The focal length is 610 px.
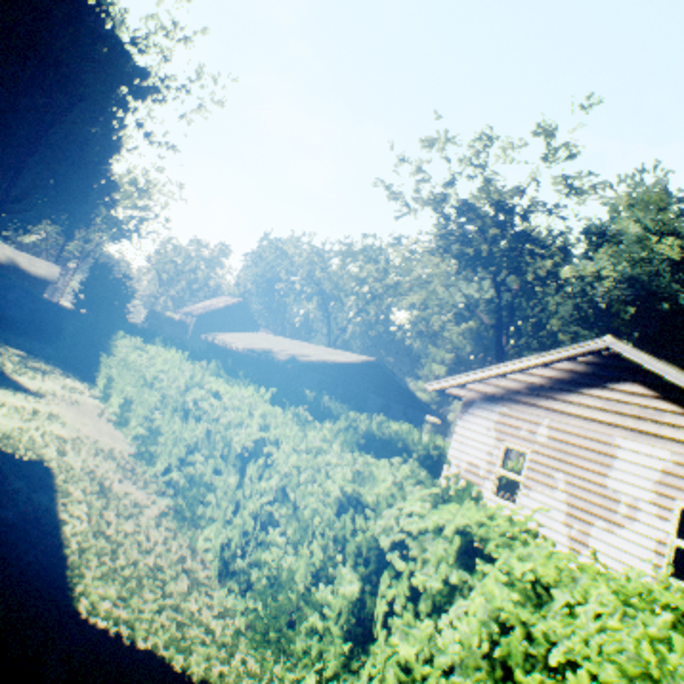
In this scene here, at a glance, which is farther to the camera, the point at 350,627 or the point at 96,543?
the point at 96,543

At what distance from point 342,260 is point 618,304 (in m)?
33.3

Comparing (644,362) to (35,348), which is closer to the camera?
(644,362)

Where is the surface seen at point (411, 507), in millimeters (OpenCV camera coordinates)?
(612, 1495, 6281)

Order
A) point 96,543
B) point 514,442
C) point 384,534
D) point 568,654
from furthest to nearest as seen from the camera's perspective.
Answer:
1. point 514,442
2. point 96,543
3. point 384,534
4. point 568,654

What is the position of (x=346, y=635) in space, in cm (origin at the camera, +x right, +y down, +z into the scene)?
(-1, 293, 700)

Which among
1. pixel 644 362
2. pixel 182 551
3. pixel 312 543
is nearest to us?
pixel 312 543

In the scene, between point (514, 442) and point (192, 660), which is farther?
point (514, 442)

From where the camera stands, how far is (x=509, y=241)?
133 ft

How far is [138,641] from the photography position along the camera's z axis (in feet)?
21.2

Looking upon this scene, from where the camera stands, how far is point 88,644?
232 inches

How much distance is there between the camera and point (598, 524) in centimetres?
1570

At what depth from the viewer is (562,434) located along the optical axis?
56.3 feet

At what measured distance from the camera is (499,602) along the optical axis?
16.0 feet

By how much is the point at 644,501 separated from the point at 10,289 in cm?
3246

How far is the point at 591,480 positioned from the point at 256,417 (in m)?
9.74

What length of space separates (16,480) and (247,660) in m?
4.78

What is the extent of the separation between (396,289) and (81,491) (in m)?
59.3

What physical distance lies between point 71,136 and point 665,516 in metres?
46.8

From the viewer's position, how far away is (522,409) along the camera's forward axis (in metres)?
18.5

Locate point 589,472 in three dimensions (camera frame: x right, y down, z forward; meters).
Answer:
(5.80, 2.93, 16.24)

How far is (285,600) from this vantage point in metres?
7.23

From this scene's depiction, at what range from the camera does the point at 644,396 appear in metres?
15.6
